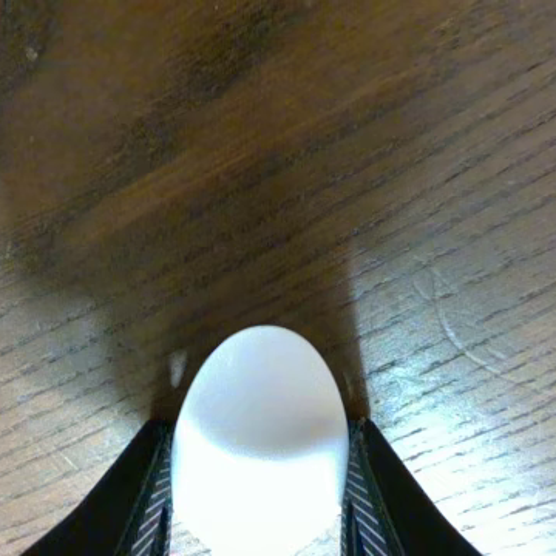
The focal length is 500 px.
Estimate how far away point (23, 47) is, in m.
0.069
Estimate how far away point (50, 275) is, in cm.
8.3
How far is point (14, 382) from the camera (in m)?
0.093
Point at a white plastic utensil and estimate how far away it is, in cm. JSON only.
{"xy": [258, 445], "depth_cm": 9.0}
